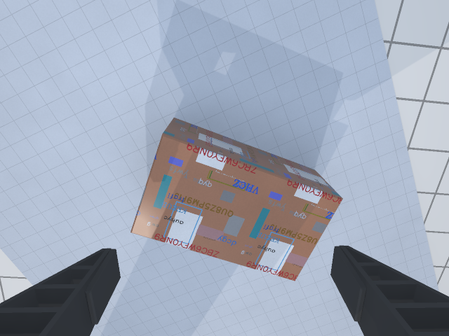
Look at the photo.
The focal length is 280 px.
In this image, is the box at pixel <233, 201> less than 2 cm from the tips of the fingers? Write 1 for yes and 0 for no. 0
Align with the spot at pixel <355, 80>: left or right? right
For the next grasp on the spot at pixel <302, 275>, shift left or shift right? right
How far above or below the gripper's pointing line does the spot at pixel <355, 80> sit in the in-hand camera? 6.9 cm up
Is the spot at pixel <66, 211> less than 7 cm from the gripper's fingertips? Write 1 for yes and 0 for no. 0
